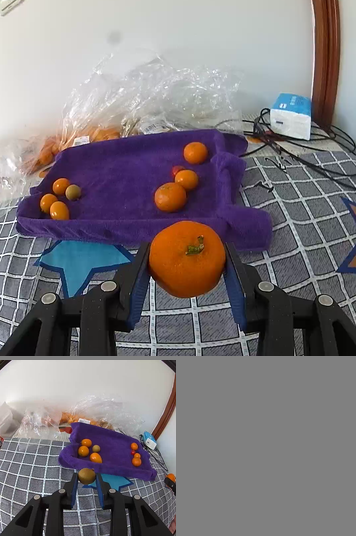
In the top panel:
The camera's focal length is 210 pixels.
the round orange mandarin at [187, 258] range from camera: 9.6 centimeters
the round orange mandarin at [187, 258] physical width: 3.8 centimeters
